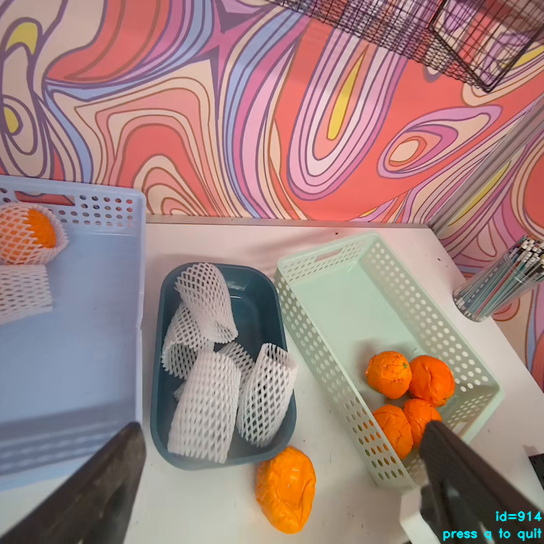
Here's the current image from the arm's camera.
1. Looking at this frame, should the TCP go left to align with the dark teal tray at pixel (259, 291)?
Yep.
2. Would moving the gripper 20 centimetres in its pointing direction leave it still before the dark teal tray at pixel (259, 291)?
Yep.
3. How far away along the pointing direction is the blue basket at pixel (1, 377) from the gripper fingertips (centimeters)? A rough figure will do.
Ignoring sideways offset, the blue basket at pixel (1, 377) is ahead of the fingertips along the tool axis by 19 centimetres.
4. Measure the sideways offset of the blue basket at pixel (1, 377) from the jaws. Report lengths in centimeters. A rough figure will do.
To be in line with the blue basket at pixel (1, 377), the fingertips should slide 32 centimetres left.
